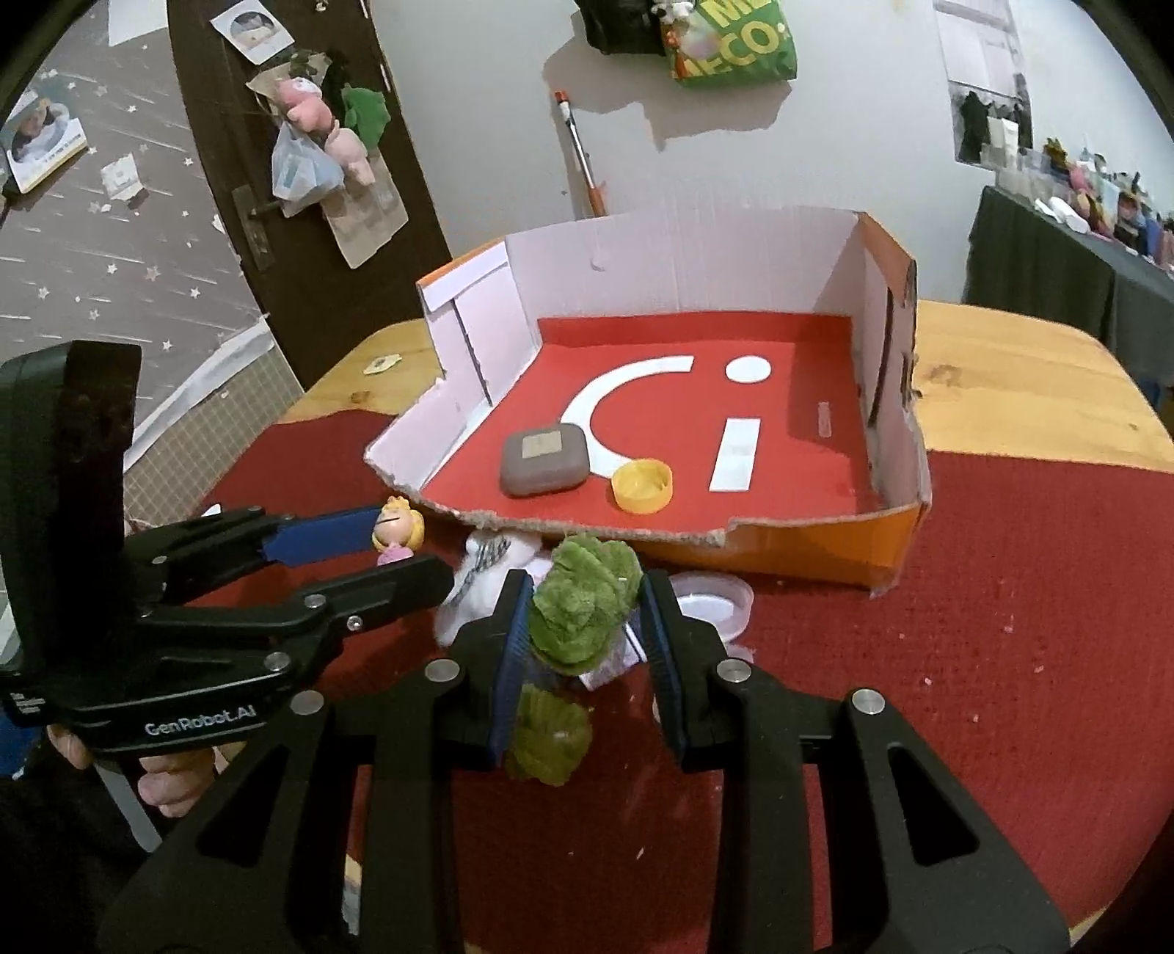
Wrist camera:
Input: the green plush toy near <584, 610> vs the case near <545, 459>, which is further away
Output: The case.
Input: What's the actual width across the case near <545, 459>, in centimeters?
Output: 4.8cm.
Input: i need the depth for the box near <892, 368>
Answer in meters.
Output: 0.186m.
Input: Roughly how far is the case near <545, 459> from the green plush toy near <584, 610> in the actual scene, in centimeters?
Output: 14.2cm.
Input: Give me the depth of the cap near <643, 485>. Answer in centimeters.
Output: 22.7cm.
